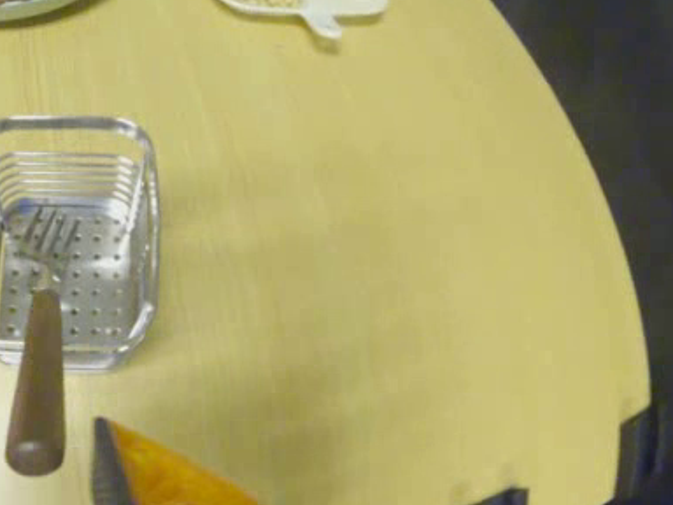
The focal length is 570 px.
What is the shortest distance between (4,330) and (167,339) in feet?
0.285

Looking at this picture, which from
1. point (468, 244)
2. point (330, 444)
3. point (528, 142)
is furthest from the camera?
point (528, 142)

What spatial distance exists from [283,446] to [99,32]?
1.095 feet

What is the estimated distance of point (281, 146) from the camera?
0.369 meters

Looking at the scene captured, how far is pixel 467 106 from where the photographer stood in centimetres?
45.3

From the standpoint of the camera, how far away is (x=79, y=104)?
1.071 ft

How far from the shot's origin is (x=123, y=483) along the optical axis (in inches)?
4.30

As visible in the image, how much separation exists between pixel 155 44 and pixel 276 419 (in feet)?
0.962

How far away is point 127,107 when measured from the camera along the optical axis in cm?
33.8

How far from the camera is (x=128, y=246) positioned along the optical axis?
29.8 centimetres

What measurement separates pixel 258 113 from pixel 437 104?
154mm

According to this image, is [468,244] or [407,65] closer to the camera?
[468,244]

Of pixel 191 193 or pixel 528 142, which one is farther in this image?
pixel 528 142

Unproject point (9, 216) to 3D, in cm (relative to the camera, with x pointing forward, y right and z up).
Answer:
(26.2, -16.8, 2.1)

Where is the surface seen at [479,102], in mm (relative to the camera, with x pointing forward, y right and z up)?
(463, 131, 132)

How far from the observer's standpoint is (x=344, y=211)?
0.367 meters

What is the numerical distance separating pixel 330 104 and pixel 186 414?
0.832 ft

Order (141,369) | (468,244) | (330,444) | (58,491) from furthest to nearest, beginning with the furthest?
(468,244)
(330,444)
(141,369)
(58,491)

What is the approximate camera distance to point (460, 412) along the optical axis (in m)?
0.346

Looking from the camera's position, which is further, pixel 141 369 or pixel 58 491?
pixel 141 369

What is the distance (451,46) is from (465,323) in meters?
0.272

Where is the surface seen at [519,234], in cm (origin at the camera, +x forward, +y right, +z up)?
(42.1, 14.4, 1.2)

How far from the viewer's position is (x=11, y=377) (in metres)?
0.254
